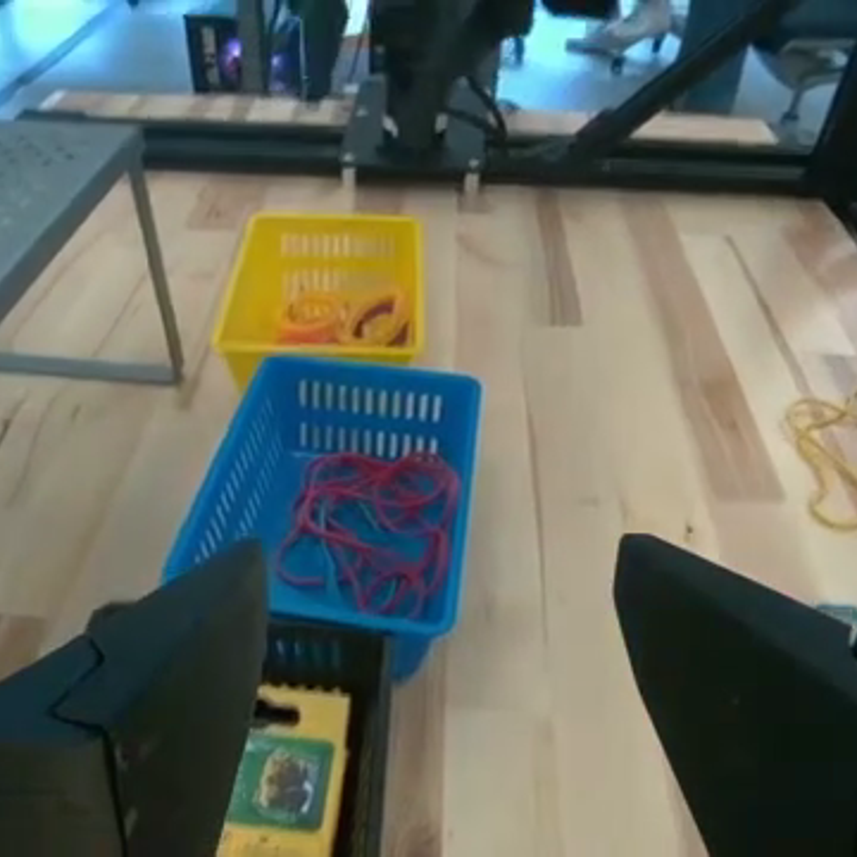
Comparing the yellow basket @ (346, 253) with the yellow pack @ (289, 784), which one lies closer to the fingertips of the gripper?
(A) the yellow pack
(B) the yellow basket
(A) the yellow pack
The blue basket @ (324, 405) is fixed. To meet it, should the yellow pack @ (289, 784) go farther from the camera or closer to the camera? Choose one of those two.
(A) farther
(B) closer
(A) farther
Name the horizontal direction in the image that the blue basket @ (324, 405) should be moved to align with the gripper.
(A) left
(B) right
(B) right
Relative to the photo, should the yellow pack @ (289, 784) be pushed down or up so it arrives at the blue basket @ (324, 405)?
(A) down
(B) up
(B) up
